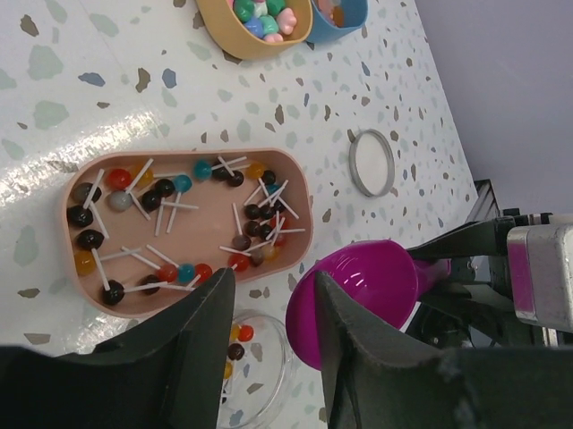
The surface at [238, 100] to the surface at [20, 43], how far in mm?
159 millimeters

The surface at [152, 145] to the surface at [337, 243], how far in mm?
225 millimeters

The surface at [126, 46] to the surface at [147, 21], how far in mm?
29 millimeters

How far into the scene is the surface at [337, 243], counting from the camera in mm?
400 millimeters

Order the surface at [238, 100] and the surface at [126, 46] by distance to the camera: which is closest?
the surface at [126, 46]

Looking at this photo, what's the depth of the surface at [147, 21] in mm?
267 millimeters

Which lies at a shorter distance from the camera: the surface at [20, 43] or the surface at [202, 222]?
the surface at [20, 43]

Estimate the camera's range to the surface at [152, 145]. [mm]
265 millimeters

